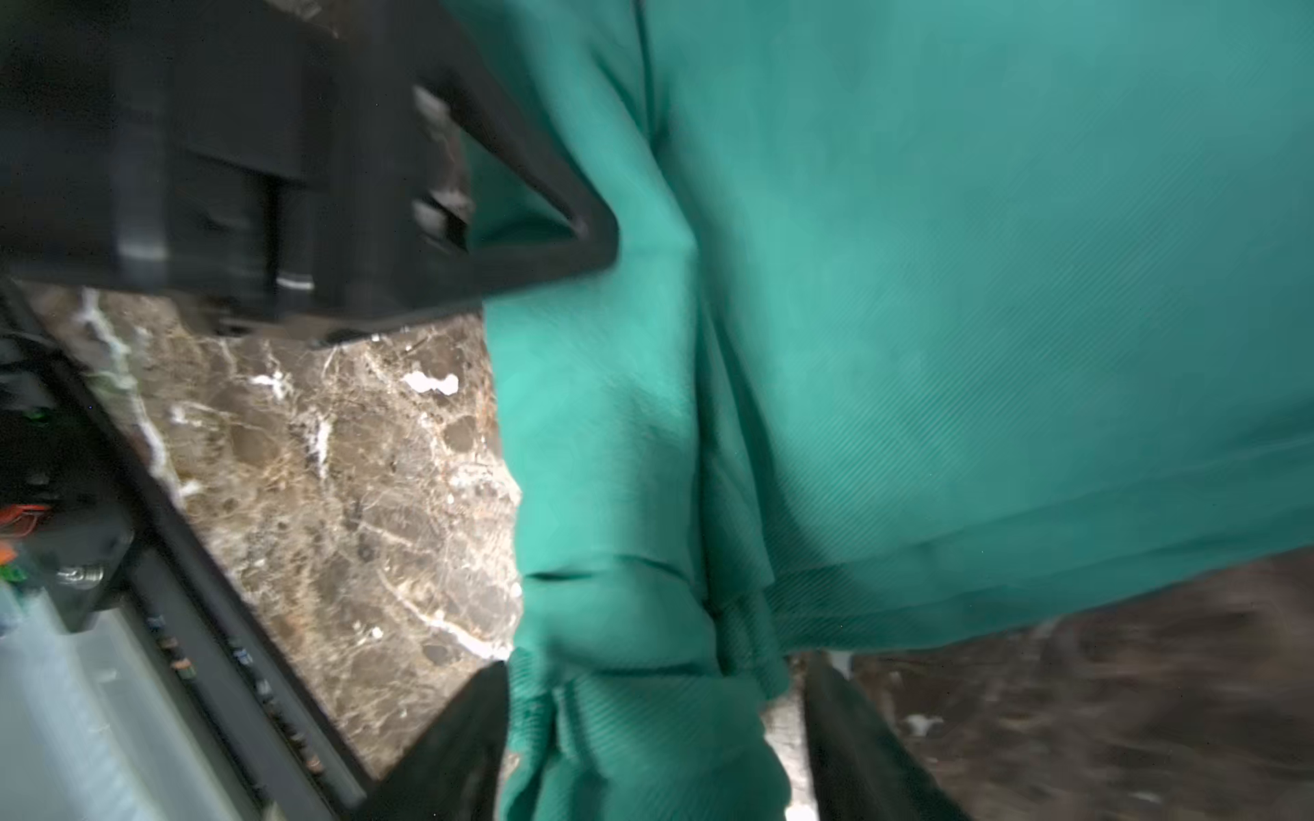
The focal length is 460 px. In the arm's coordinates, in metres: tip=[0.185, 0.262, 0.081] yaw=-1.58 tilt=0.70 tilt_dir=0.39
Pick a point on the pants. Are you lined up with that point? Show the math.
Pants: pixel (924, 285)
Spot straight below the gripper: (653, 681)
Error right in the image: about 0.064 m
Error up in the image: about 0.090 m
Image right, in the arm's axes = (cos(yaw), sin(yaw)) = (cos(-1.58), sin(-1.58)) = (-0.009, -1.000)
Image up, in the arm's axes = (-sin(yaw), cos(yaw)) = (1.000, -0.009)
Move = error right * image right + error up * image up = 0.064 * (-0.009, -1.000) + 0.090 * (1.000, -0.009) = (0.089, -0.065) m
New position = tip + move = (0.185, 0.262) + (0.089, -0.065) = (0.274, 0.197) m
Length of the move = sqrt(0.089^2 + (-0.065)^2) = 0.110 m
Lined up (within 0.02 m)? 0.110 >= 0.02, so no
